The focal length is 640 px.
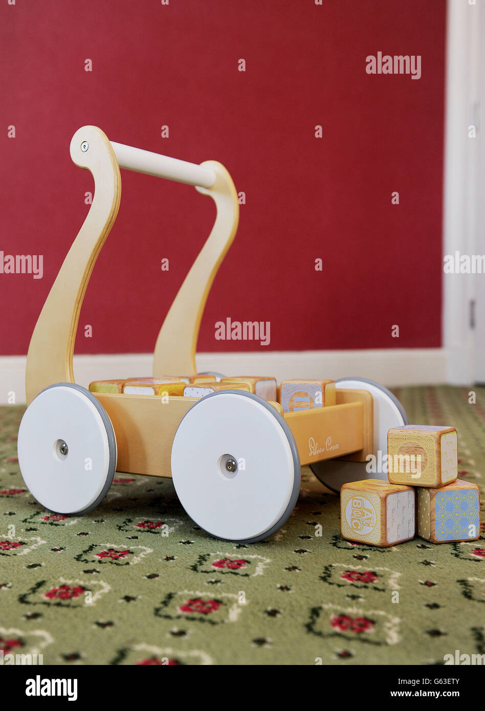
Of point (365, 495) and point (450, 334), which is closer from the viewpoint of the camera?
point (365, 495)

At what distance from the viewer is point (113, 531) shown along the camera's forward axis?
3.39ft

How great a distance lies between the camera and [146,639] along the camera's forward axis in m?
0.65

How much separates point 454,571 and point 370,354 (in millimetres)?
2234

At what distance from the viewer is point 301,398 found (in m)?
1.17

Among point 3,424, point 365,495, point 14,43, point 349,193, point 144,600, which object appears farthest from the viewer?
point 349,193

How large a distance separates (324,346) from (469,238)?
0.93m

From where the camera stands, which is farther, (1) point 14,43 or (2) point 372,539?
(1) point 14,43

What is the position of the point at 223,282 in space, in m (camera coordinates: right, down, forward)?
(-0.08, -0.31, 2.77)

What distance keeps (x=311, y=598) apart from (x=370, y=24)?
112 inches

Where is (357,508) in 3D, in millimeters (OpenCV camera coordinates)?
(172, 228, 958)

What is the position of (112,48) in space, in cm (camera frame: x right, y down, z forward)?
(-52, -123, 258)

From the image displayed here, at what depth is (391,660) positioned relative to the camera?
1.99 feet

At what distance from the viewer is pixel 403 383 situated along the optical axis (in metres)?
3.12

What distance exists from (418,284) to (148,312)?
1.35m

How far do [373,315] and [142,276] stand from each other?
1.12 metres

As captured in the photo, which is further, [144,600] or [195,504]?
[195,504]

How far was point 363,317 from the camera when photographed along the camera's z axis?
3045 mm

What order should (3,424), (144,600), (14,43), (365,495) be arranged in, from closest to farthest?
(144,600), (365,495), (3,424), (14,43)

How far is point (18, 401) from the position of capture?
2.57m

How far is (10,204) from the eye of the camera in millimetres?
2508

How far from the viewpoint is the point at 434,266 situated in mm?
3188

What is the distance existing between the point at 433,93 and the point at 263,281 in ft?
4.17
